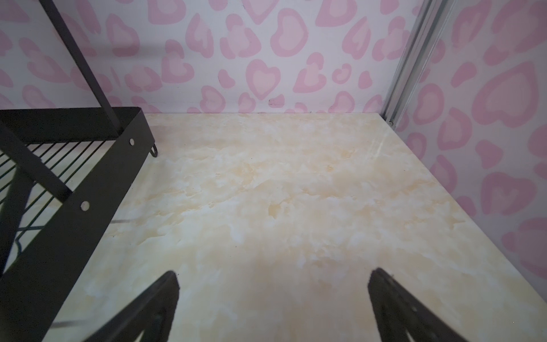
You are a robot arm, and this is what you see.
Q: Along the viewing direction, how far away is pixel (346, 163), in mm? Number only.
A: 301
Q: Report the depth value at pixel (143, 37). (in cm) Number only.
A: 35.7
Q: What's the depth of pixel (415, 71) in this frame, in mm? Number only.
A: 378
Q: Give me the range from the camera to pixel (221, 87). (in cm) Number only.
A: 41.7
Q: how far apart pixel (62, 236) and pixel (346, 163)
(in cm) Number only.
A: 32.4
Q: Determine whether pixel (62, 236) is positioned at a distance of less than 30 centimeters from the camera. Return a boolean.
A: True
